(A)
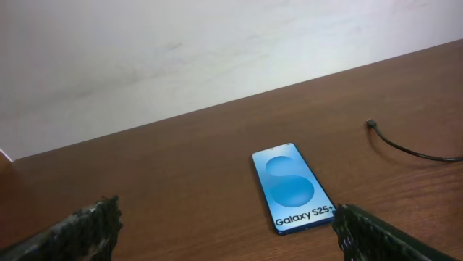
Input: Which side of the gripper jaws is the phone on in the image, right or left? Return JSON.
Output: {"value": "right"}
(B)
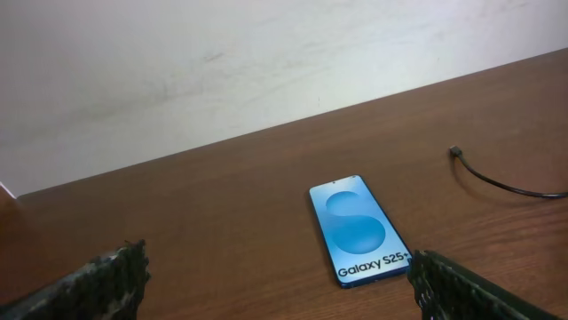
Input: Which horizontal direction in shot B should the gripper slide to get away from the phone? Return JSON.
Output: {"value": "left"}
